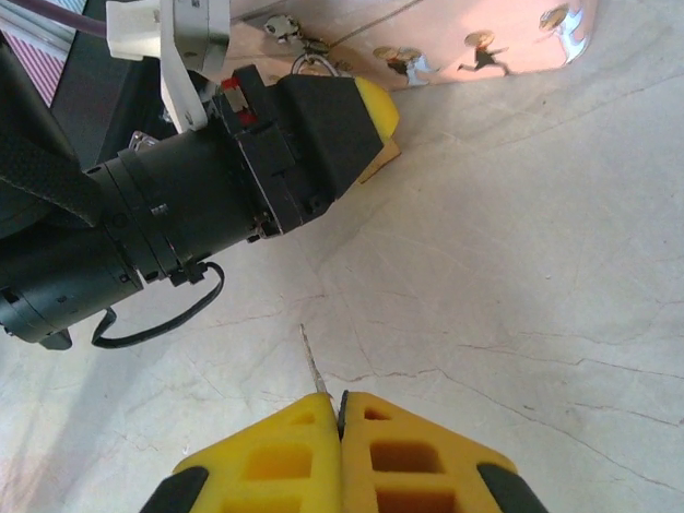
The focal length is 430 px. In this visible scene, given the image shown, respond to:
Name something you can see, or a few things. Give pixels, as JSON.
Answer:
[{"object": "key", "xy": [308, 365]}]

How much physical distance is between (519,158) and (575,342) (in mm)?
86

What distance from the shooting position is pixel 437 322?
0.210 m

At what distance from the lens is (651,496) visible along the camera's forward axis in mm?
149

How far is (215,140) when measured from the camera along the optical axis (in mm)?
181

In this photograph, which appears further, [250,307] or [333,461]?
[250,307]

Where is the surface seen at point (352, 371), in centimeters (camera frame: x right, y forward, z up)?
(0.6, 23.3, -6.3)

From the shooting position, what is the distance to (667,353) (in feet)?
0.506

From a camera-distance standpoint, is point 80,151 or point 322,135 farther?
point 80,151

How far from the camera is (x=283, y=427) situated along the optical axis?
0.075 metres

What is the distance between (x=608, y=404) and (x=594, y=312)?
35mm

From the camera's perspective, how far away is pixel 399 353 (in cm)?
21.8

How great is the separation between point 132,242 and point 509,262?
16.0 cm

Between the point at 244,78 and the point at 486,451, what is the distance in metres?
0.153

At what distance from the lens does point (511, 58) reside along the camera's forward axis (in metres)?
0.202

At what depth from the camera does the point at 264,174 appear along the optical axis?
0.163 m

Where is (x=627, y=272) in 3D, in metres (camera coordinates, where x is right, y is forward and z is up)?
(0.110, 0.167, -0.006)

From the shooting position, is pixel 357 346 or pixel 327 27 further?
pixel 357 346
